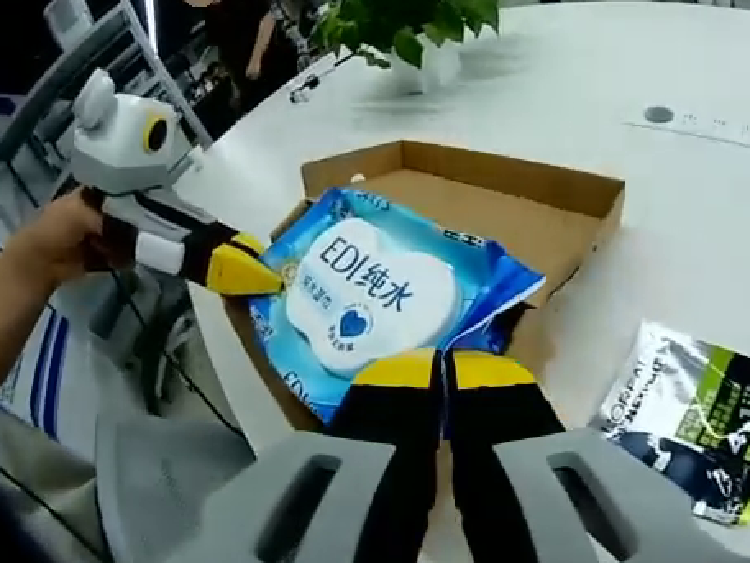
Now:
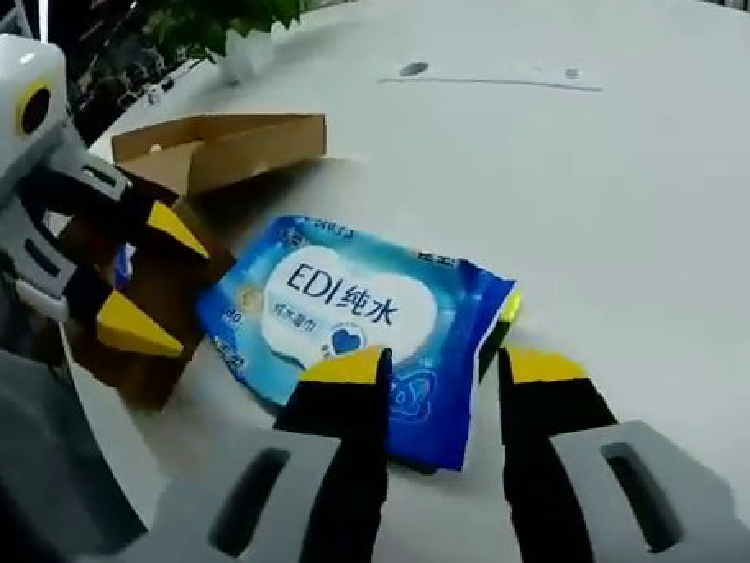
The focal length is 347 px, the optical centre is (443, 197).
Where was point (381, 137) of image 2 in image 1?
[665, 203]
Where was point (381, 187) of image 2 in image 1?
[687, 269]
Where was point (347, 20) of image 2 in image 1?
[523, 30]
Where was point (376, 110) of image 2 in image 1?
[643, 166]
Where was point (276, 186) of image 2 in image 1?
hidden
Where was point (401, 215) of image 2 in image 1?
[714, 304]
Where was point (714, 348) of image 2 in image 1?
out of view
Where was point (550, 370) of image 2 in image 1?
on the gripper
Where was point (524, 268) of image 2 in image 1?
out of view
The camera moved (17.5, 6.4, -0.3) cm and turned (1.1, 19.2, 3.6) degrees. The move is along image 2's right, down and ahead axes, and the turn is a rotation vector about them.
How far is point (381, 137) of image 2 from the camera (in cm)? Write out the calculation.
In image 1: (665, 203)
Lens distortion: too large to triangulate
Depth by eye: about 35.0 cm
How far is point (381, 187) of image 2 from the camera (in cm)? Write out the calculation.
In image 1: (687, 269)
Lens distortion: too large to triangulate
Depth by eye: about 29.3 cm
